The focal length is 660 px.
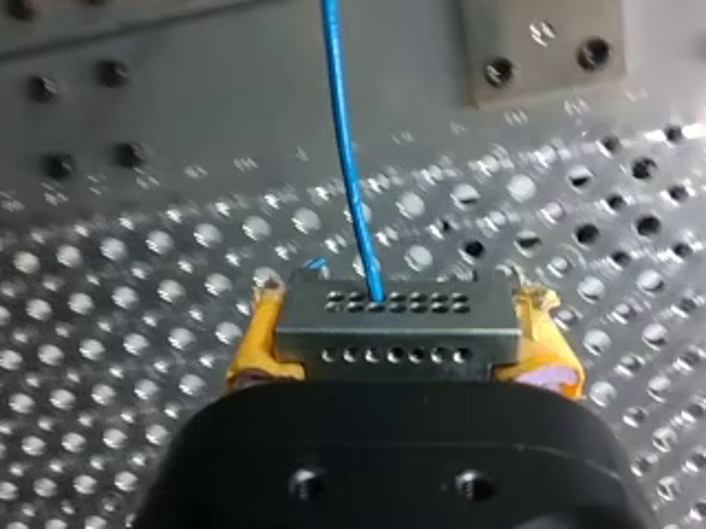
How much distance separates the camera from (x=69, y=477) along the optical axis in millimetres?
298

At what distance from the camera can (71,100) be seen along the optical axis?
0.262 meters

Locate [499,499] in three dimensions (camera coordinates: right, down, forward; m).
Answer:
(0.016, 0.025, 0.071)

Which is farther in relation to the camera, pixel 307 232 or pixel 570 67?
pixel 307 232

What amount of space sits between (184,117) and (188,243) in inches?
1.89

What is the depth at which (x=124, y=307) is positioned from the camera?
27.6cm

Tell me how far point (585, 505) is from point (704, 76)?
189mm

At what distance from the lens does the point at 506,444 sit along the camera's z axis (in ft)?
0.253

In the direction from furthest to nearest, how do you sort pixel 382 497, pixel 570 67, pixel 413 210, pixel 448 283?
1. pixel 413 210
2. pixel 570 67
3. pixel 448 283
4. pixel 382 497

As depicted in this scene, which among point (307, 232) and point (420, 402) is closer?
point (420, 402)

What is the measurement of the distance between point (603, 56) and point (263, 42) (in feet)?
0.386

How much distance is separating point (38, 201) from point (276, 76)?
0.112 m

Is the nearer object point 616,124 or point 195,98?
point 616,124

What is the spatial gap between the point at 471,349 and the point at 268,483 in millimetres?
51

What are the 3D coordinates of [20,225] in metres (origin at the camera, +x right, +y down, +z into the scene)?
(-0.134, -0.016, 0.278)

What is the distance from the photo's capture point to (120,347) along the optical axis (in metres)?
0.280

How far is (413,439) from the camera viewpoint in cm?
7.9

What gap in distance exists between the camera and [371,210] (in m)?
0.245

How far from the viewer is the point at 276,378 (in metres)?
0.117

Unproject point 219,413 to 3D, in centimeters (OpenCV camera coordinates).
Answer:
(-1.7, 1.9, 8.6)

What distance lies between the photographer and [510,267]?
0.782 feet

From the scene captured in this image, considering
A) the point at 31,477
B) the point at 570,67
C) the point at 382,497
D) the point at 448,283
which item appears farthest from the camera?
the point at 31,477

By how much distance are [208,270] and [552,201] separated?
5.27 inches
